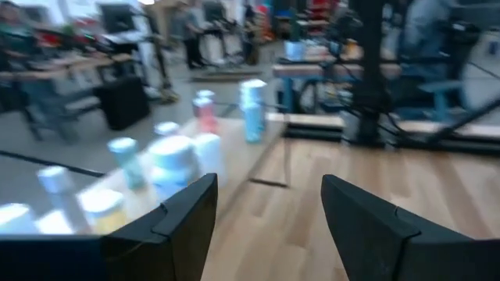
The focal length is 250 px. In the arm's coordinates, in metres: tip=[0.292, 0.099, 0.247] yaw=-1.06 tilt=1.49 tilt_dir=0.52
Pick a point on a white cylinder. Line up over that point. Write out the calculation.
White cylinder: pixel (55, 176)
Where the gripper would land: below the picture
Gap right in the picture ≈ -0.197 m
Gap up in the picture ≈ 0.106 m
Picture right, in the arm's axes = (cos(yaw), sin(yaw)) = (cos(-1.06), sin(-1.06)) = (0.489, -0.872)
Picture up, in the arm's axes = (-sin(yaw), cos(yaw)) = (0.872, 0.489)
Move = gap right × picture right + gap up × picture up = -0.197 × (0.489, -0.872) + 0.106 × (0.872, 0.489) = (-0.004, 0.224) m
Target = tip + move = (0.292, 0.099) + (-0.004, 0.224) = (0.288, 0.323) m
Distance to move = √((-0.004)² + 0.224²) = 0.224 m
Lined up to begin with (within 0.02 m)? 0.224 ≥ 0.02, so no
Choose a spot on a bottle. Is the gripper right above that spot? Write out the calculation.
Bottle: pixel (122, 145)
Where the gripper would land: below the picture
Gap right in the picture ≈ -0.170 m
Gap up in the picture ≈ 0.181 m
Picture right, in the arm's axes = (cos(yaw), sin(yaw)) = (cos(-1.06), sin(-1.06)) = (0.489, -0.872)
Picture up, in the arm's axes = (-sin(yaw), cos(yaw)) = (0.872, 0.489)
Move = gap right × picture right + gap up × picture up = -0.170 × (0.489, -0.872) + 0.181 × (0.872, 0.489) = (0.075, 0.237) m
Target = tip + move = (0.292, 0.099) + (0.075, 0.237) = (0.367, 0.336) m
Distance to move = √(0.075² + 0.237²) = 0.249 m
Lined up (within 0.02 m)? 0.249 ≥ 0.02, so no
